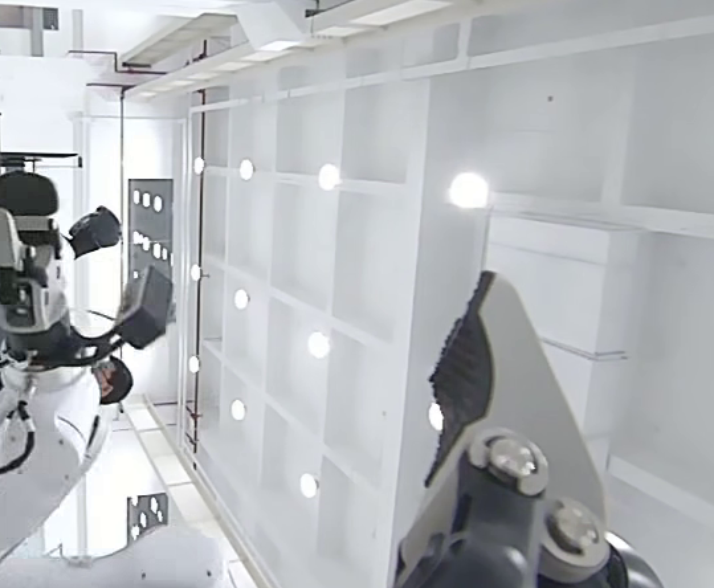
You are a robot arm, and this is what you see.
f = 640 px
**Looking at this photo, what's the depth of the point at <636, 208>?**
6.59 m.

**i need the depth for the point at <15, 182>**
0.46 m.

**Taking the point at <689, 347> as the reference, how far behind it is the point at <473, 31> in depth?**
1.02 m.

